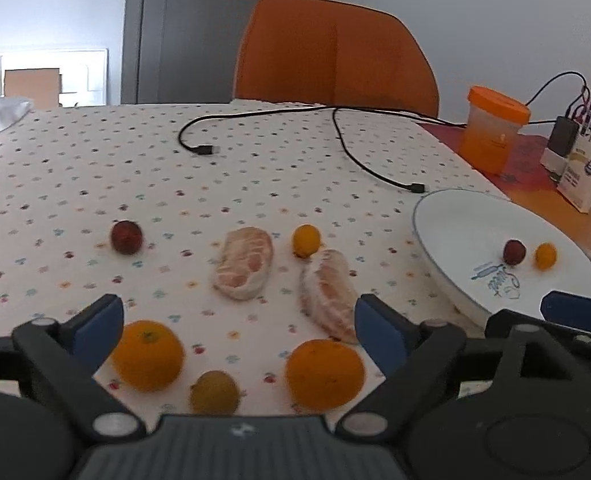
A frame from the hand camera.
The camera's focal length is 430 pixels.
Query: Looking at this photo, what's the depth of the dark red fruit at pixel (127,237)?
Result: ~28.9cm
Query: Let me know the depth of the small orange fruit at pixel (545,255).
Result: ~36.4cm
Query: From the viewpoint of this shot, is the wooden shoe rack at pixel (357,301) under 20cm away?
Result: This image doesn't seem to have a wooden shoe rack in it.
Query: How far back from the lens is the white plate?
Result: ~38.3cm
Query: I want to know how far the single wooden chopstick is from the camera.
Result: There isn't a single wooden chopstick in this view.
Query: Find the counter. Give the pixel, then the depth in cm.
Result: (18,230), 28.5cm
